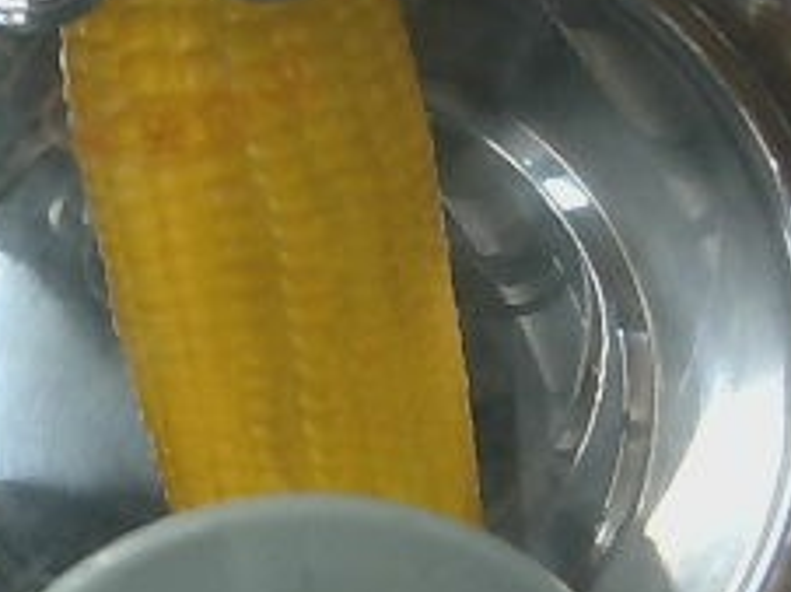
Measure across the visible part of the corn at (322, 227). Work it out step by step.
Real size: about 5.0 cm
Edges: (103, 262), (442, 209)
Size in the image = sqrt((442 - 103)^2 + (262 - 209)^2) = 343 px
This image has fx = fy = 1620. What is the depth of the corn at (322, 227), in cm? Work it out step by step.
Depth = focal length * real size / size in the image = 1620 * 5.0 / 343 = 23.6 cm
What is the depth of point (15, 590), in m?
0.271
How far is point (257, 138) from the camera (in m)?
0.219
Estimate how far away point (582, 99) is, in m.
0.256
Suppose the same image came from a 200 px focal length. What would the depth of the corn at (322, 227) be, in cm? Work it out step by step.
Depth = focal length * real size / size in the image = 200 * 5.0 / 343 = 2.9 cm
